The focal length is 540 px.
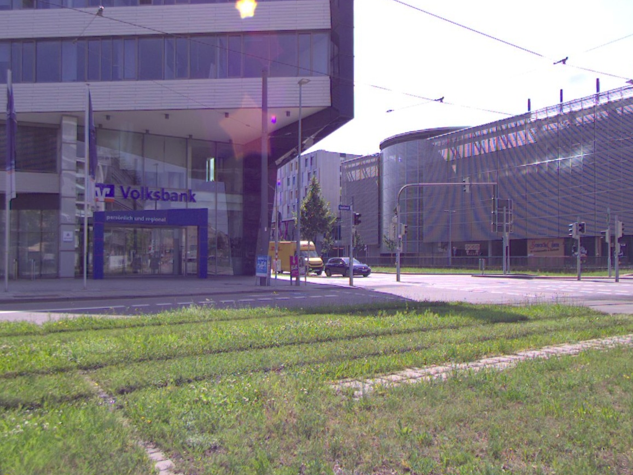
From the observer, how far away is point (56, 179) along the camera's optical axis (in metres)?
29.1

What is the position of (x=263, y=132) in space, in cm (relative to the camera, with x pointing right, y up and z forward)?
(-230, 434, 2307)

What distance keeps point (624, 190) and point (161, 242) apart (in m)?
63.1

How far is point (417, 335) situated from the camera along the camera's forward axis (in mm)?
8841

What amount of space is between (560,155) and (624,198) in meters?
11.0

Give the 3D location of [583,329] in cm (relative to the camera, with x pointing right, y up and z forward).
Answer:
(466, -156, 973)

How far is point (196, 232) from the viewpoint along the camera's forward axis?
31.0 m

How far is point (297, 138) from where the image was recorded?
941 inches

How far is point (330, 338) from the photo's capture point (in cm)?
846

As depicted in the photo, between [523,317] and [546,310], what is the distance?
1.61m

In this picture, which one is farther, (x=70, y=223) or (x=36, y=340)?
(x=70, y=223)

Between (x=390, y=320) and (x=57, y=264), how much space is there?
22.7 metres

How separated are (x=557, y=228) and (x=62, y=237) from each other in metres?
71.9

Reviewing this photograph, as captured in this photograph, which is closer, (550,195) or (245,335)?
(245,335)

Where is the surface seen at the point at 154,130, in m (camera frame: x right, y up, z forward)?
(-9.71, 6.14, 31.69)

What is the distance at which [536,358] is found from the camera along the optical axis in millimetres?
7188

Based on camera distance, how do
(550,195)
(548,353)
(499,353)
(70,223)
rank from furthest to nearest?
(550,195) → (70,223) → (499,353) → (548,353)

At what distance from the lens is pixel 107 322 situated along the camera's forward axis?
1014 centimetres

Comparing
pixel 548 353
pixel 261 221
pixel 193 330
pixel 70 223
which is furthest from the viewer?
pixel 70 223

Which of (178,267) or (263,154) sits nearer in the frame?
(263,154)

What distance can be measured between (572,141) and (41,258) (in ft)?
237

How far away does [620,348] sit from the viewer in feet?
26.8

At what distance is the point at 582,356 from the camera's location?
7.33m
